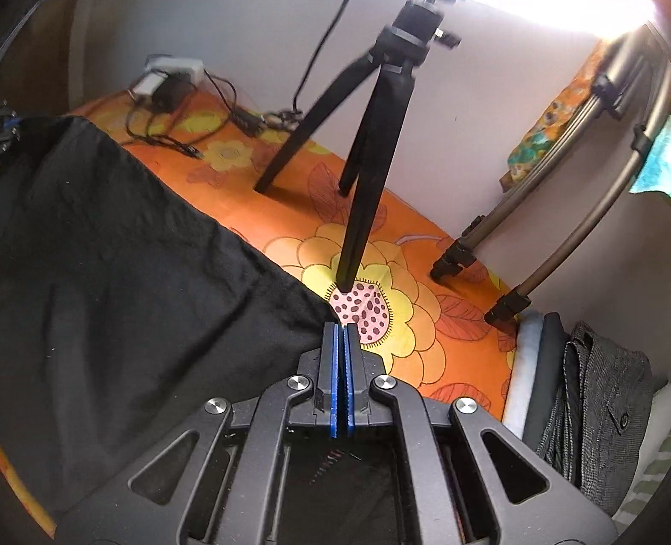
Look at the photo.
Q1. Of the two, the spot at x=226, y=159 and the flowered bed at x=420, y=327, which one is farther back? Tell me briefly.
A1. The spot at x=226, y=159.

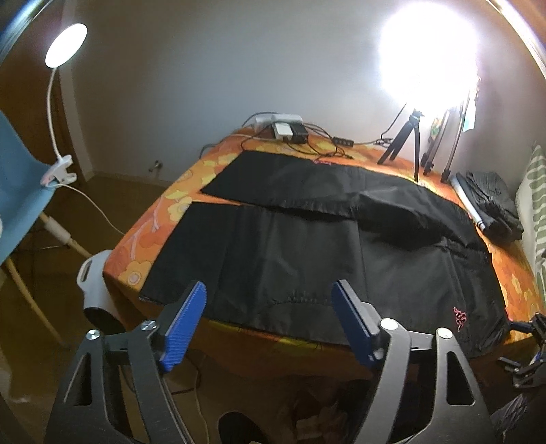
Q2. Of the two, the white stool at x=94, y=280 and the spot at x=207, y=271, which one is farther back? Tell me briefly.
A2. The white stool at x=94, y=280.

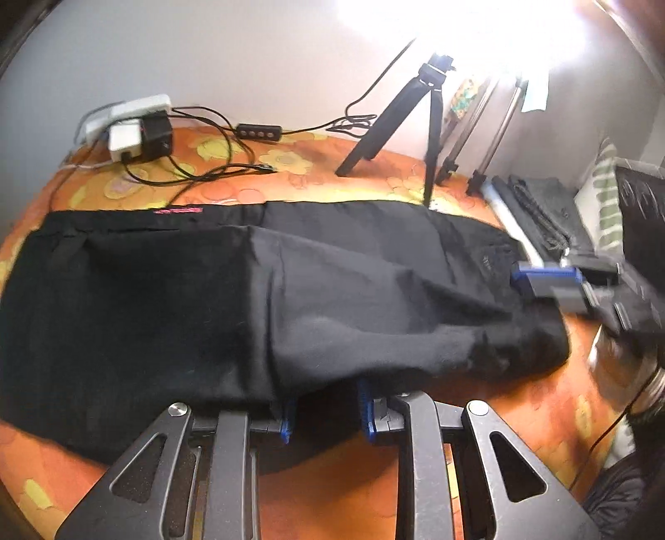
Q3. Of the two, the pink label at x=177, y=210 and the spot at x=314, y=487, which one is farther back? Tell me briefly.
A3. The pink label at x=177, y=210.

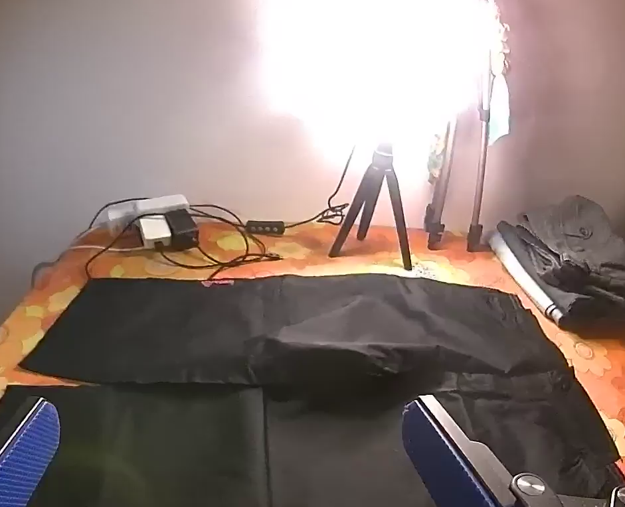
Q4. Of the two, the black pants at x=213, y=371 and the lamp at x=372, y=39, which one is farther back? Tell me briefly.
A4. The lamp.

